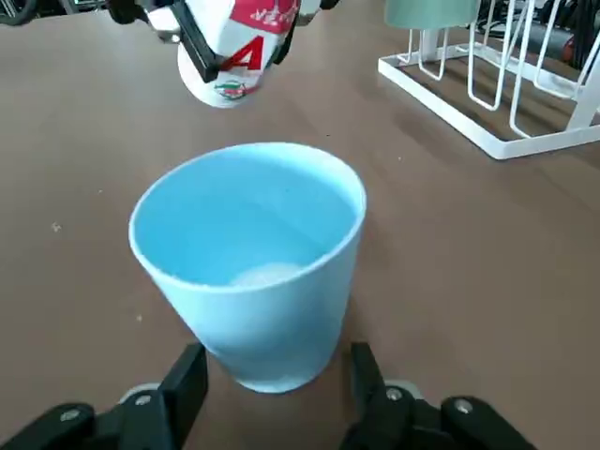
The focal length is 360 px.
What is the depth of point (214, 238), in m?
0.15
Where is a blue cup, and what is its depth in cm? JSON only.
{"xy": [245, 234], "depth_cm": 16.1}
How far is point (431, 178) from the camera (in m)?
0.26
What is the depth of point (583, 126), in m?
0.27
